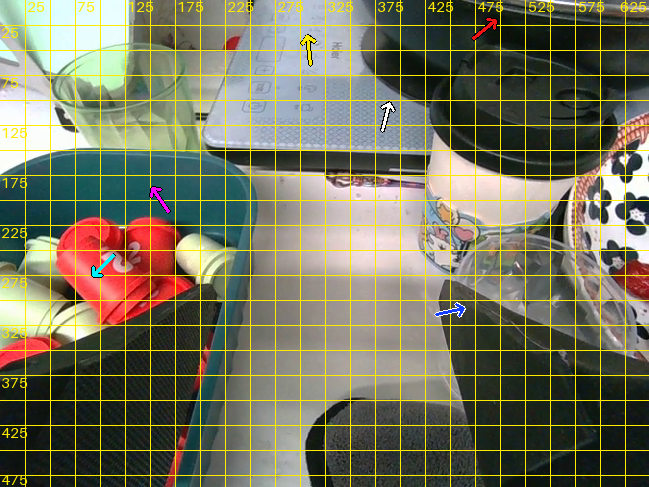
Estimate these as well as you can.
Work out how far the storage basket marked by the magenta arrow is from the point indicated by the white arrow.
I'd say 18.4 cm.

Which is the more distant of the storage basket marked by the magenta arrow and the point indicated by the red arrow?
The storage basket marked by the magenta arrow is the farther one.

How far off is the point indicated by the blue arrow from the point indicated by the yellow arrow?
They're about 34.0 cm apart.

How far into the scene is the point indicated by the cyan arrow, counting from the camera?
Around 20.1 cm.

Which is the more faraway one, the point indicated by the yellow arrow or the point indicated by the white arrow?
The point indicated by the yellow arrow.

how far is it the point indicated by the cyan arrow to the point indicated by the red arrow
That's roughly 24.9 cm.

